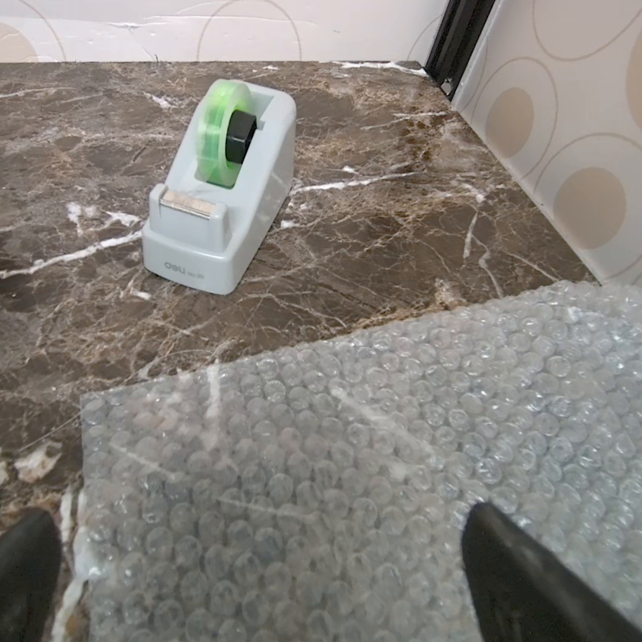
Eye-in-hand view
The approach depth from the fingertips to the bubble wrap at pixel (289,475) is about 5 cm.
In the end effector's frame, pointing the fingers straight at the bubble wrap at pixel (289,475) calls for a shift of 1 cm to the right and 4 cm down.
